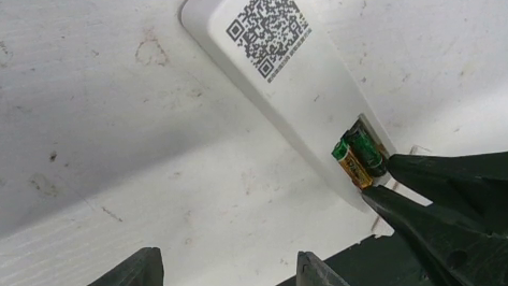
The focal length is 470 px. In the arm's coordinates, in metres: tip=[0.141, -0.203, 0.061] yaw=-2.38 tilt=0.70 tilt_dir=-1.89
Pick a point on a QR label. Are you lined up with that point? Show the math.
QR label: at (271, 27)
Where the gripper would land if lowered straight down: (151, 185)
Gap right in the picture ≈ 0.040 m
Gap up in the picture ≈ 0.060 m
Picture right, in the arm's axes = (cos(yaw), sin(yaw)) = (cos(-2.38), sin(-2.38)) = (-0.724, -0.690)
Picture up, in the arm's axes = (-sin(yaw), cos(yaw)) = (0.690, -0.724)
Move = gap right × picture right + gap up × picture up = 0.040 × (-0.724, -0.690) + 0.060 × (0.690, -0.724) = (0.012, -0.071) m
Target = tip + move = (0.141, -0.203) + (0.012, -0.071) = (0.153, -0.274) m
Length of the move = √(0.012² + (-0.071)²) = 0.072 m
Lined up (within 0.02 m)? 0.072 ≥ 0.02, so no
